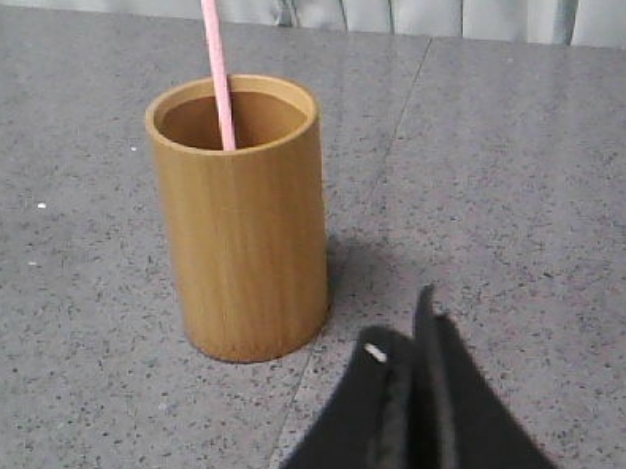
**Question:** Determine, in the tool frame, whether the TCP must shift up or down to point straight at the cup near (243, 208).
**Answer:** down

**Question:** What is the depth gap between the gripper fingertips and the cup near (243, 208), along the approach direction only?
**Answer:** 0.23 m

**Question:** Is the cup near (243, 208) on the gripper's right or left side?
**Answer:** left

